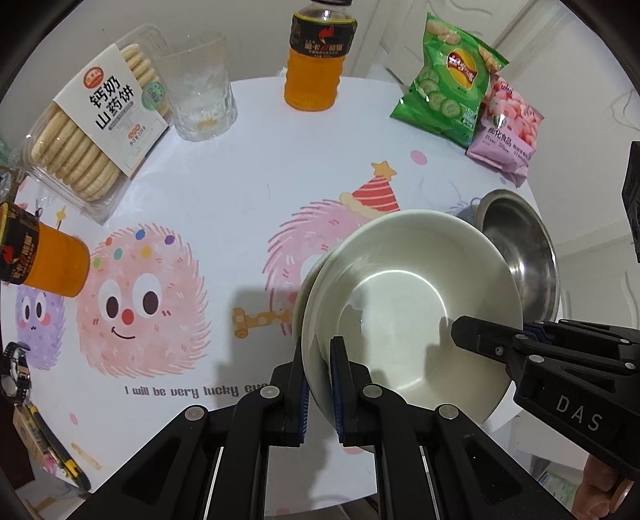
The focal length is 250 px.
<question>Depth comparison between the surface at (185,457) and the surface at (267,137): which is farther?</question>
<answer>The surface at (267,137)</answer>
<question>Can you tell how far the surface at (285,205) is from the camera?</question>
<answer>Around 22.2 cm</answer>
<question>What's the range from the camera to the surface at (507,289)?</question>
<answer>Around 10.6 cm</answer>
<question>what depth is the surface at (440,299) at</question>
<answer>Around 14.6 cm</answer>
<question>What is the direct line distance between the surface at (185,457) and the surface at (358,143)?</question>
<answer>Around 30.0 cm</answer>
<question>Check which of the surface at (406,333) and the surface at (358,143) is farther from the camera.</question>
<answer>The surface at (358,143)</answer>
